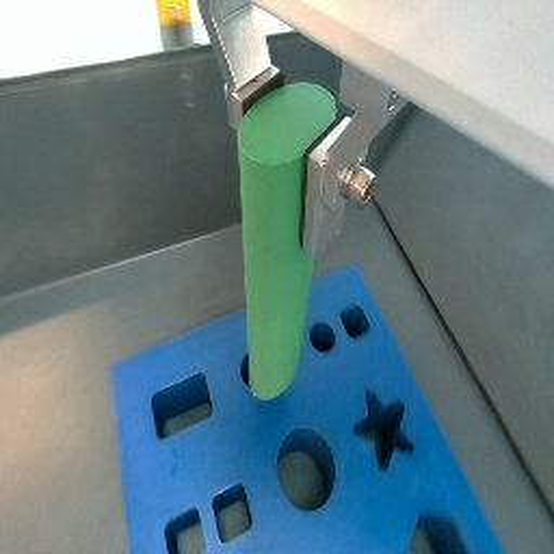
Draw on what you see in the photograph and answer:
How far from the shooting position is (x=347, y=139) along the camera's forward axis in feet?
0.338

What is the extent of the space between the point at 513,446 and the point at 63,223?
45.7 cm

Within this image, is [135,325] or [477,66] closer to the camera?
[477,66]

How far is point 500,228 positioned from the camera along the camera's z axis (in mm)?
332

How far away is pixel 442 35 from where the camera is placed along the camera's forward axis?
0.217 ft

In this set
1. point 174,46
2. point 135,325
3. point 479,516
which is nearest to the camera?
point 479,516

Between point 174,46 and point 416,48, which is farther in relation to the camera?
point 174,46

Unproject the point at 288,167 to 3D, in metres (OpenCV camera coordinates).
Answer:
(0.006, -0.026, 0.109)

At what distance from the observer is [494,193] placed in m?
0.340

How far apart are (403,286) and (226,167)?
0.734 feet

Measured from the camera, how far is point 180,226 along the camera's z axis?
383mm

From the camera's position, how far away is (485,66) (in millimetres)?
63

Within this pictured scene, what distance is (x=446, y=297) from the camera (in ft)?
1.179

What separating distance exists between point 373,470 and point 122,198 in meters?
0.298

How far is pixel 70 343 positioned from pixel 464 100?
0.359m

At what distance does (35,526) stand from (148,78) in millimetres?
292

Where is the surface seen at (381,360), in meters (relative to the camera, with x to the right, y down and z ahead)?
(0.094, 0.053, 0.285)

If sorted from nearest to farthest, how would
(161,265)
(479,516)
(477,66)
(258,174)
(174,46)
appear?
(477,66) → (258,174) → (479,516) → (174,46) → (161,265)

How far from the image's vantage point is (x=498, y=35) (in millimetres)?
61

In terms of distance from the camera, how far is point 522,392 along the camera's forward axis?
303 mm

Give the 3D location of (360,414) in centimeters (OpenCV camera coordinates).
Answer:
(7.0, 8.1, 26.3)

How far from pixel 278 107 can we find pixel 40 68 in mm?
259
